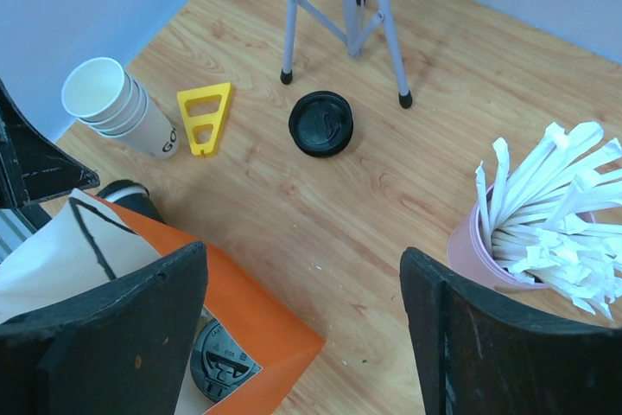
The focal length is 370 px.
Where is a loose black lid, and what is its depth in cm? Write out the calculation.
Location: (322, 123)
Endpoints: (314, 91), (327, 157)
Span in the image = sqrt((327 - 314)**2 + (157 - 91)**2) = 67 px
Real span ~ 9.9 cm
Distance = focal length * real span / span in the image = 370 * 9.9 / 67 = 54.7 cm
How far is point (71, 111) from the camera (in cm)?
46.1
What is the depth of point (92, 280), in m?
0.318
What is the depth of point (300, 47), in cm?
63.0
